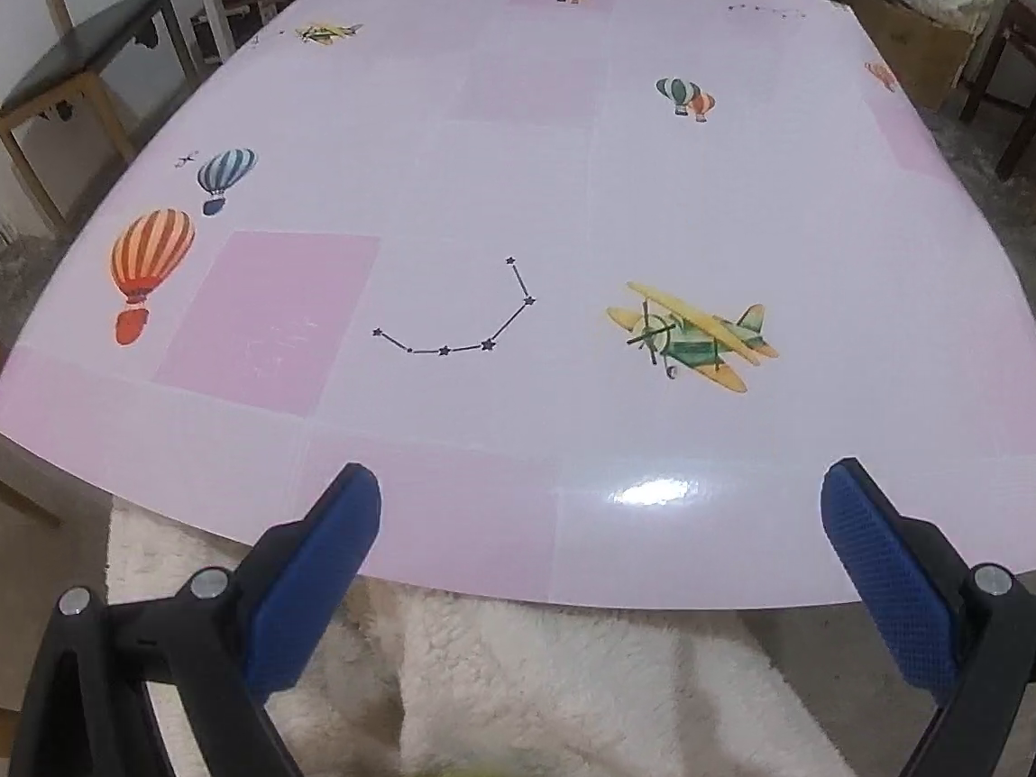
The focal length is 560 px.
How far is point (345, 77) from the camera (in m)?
0.351
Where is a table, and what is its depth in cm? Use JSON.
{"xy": [510, 194], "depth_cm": 27.6}
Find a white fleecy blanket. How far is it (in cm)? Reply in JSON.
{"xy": [582, 717], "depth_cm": 14.7}
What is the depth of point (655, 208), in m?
0.277
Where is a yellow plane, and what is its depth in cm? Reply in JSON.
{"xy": [691, 333], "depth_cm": 23.1}
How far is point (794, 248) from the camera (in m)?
0.268
